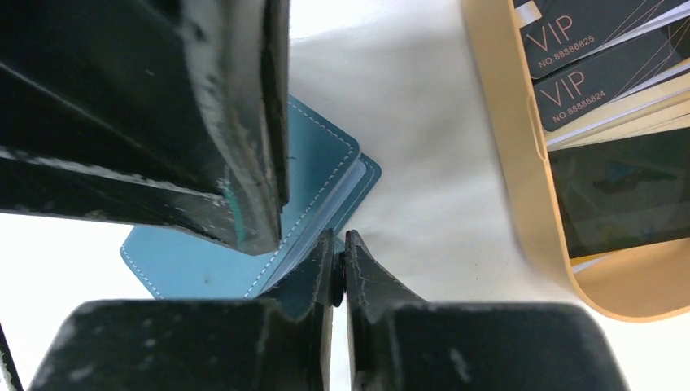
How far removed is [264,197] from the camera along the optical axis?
0.077 m

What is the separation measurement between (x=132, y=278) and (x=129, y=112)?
154 mm

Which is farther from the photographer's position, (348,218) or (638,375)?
(638,375)

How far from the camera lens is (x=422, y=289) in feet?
0.612

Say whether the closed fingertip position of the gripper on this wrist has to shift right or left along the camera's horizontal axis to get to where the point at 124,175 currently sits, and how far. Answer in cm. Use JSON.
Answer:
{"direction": "left", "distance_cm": 3.8}

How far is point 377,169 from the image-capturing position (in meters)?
0.172

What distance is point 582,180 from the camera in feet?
0.522

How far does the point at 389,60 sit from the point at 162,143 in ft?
0.427

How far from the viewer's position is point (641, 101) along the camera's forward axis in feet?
0.502

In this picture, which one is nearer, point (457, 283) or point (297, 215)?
point (297, 215)

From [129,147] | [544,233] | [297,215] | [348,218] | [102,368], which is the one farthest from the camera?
[348,218]

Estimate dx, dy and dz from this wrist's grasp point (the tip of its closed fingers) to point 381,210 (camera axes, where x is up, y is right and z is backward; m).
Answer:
(0.010, 0.021, -0.029)

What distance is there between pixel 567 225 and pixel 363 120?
10.8 centimetres

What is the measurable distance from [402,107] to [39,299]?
20.8cm

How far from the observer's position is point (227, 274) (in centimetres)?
13.6

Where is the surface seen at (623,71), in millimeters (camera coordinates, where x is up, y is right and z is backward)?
(54, 120, -149)

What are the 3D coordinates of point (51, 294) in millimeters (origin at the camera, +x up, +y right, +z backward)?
(-50, -149, -178)

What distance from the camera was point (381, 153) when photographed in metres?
0.174

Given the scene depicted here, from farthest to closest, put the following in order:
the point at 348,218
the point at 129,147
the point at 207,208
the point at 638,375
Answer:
1. the point at 638,375
2. the point at 348,218
3. the point at 207,208
4. the point at 129,147

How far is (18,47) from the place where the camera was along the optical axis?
4.6 centimetres

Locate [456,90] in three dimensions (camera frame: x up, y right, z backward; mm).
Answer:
(52, 55, -171)

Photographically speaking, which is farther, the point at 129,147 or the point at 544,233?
the point at 544,233

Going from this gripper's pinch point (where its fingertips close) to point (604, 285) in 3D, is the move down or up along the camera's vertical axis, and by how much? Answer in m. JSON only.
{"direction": "down", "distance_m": 0.027}

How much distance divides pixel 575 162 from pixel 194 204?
160 millimetres

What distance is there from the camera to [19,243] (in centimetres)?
17.4

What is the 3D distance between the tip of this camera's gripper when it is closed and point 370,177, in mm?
37

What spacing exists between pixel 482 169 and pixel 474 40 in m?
0.061
